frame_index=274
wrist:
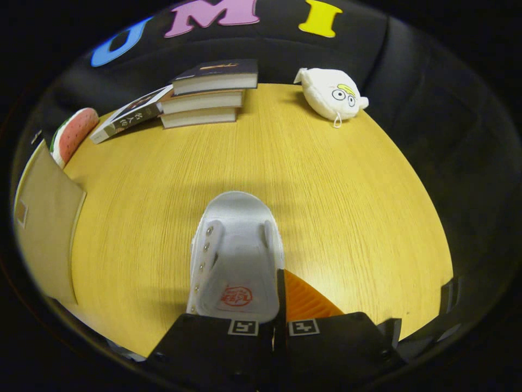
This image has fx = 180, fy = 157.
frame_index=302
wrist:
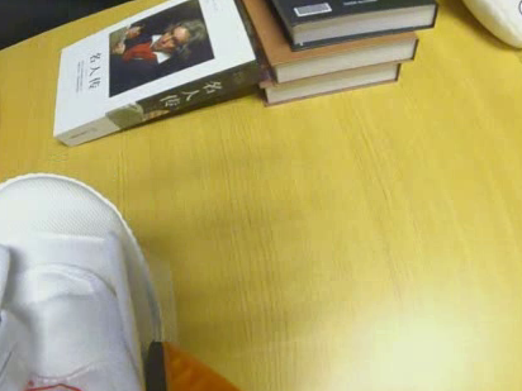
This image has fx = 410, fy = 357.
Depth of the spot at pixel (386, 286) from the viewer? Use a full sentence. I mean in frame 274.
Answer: The distance from the camera to the spot at pixel (386, 286) is 15.6 centimeters.
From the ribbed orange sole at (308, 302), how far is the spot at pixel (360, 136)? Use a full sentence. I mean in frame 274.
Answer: Measured point to point, the ribbed orange sole at (308, 302) and the spot at pixel (360, 136) are 38.2 centimeters apart.
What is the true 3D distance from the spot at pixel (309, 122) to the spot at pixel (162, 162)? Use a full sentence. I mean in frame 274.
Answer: The real-world distance between the spot at pixel (309, 122) and the spot at pixel (162, 162) is approximately 31.3 centimeters.
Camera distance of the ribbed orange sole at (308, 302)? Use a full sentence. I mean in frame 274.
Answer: As far as I can tell, the ribbed orange sole at (308, 302) is 8.6 centimeters from the camera.
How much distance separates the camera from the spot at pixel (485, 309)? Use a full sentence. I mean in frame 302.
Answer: The scene depth at the spot at pixel (485, 309) is 35.9 centimeters.
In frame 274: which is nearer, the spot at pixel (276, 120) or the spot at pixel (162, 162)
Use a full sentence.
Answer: Between the spot at pixel (276, 120) and the spot at pixel (162, 162), the one closer to the camera is the spot at pixel (162, 162).
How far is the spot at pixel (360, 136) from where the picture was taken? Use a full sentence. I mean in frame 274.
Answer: The estimated depth of the spot at pixel (360, 136) from the camera is 32.8 centimeters.
